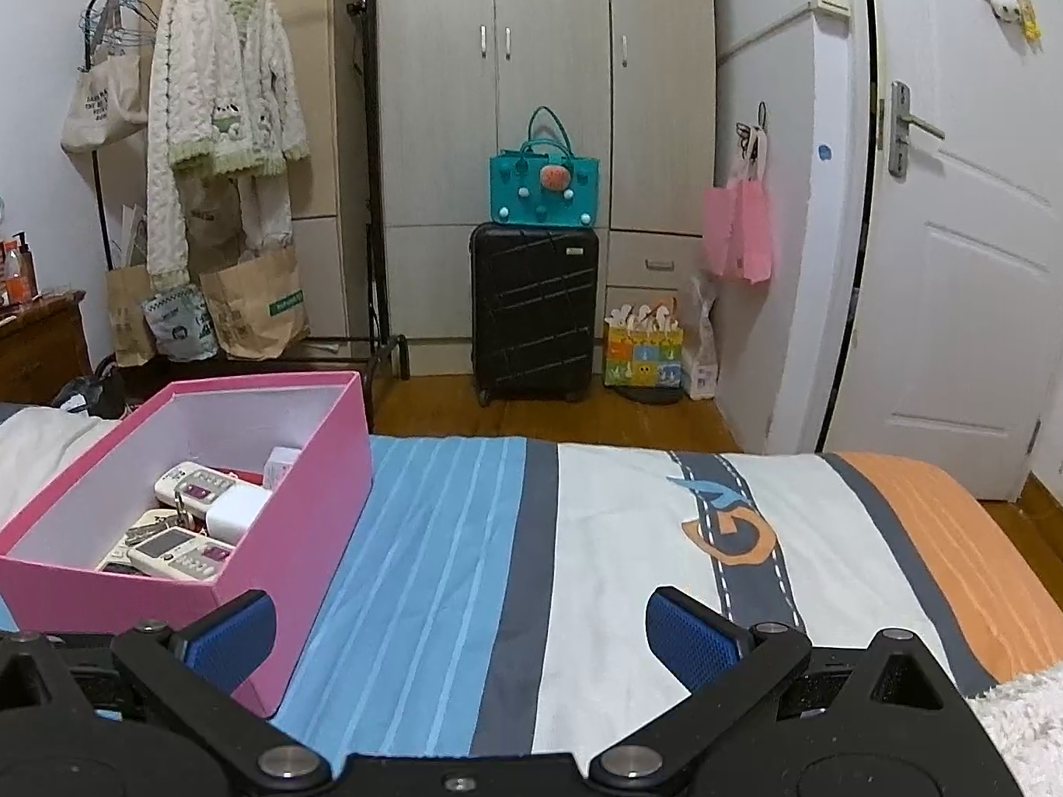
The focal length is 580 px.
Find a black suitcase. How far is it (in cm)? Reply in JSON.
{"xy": [533, 276], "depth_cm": 151.4}
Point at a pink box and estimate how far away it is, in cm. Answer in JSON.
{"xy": [278, 550], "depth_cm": 30.6}
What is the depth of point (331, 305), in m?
1.820
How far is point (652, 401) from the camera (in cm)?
171.9
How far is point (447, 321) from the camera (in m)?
1.773
